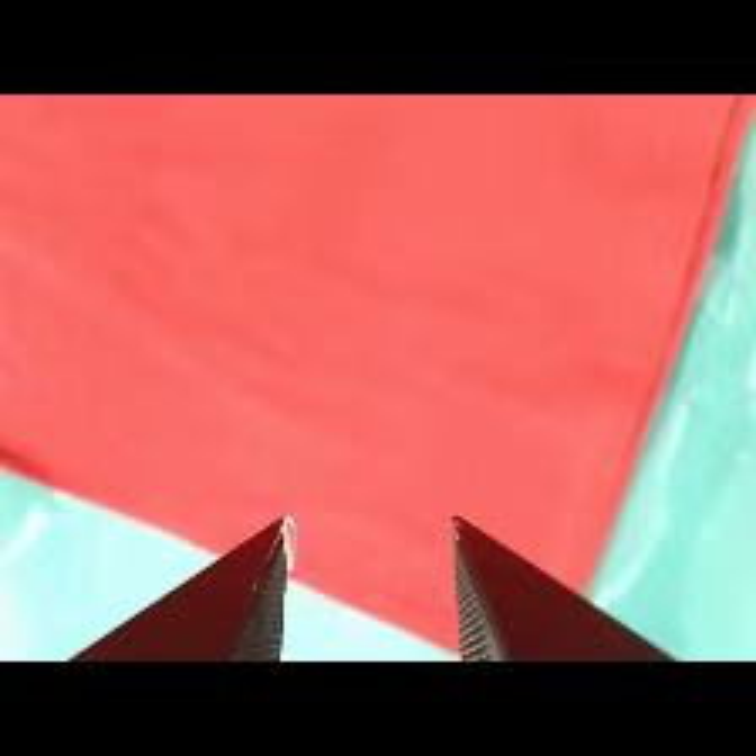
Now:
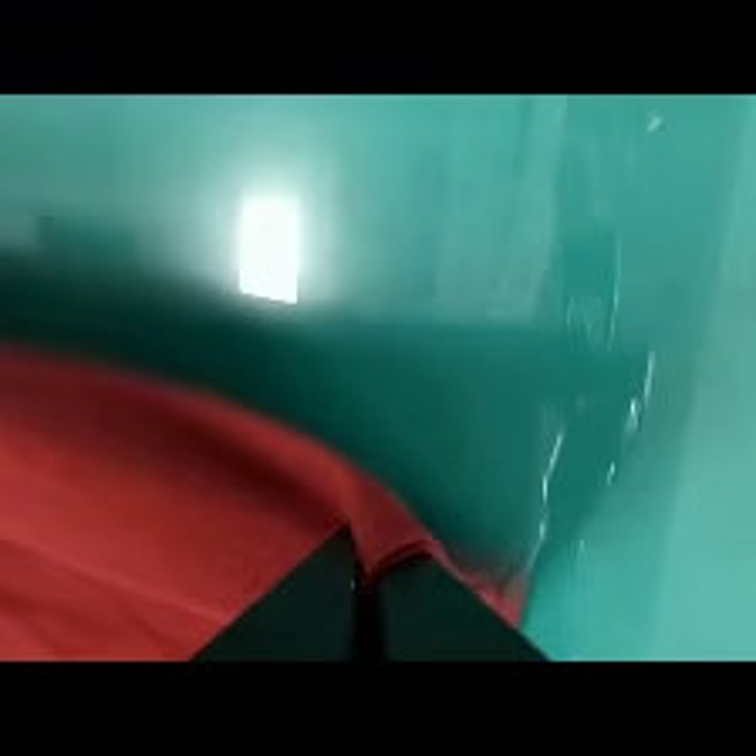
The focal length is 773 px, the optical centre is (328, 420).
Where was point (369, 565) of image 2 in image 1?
on the gripper
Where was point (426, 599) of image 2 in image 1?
on the gripper
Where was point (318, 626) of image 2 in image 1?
on the gripper
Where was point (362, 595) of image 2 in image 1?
on the gripper
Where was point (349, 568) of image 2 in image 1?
on the gripper
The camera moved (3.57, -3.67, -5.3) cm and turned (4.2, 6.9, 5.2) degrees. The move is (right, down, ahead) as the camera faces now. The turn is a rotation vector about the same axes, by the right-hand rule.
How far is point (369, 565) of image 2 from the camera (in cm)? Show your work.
In image 1: it moves with the camera, so can't triangulate
Depth ≈ 14.2 cm
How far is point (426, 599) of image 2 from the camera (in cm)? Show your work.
In image 1: it moves with the camera, so can't triangulate
Depth ≈ 12.4 cm
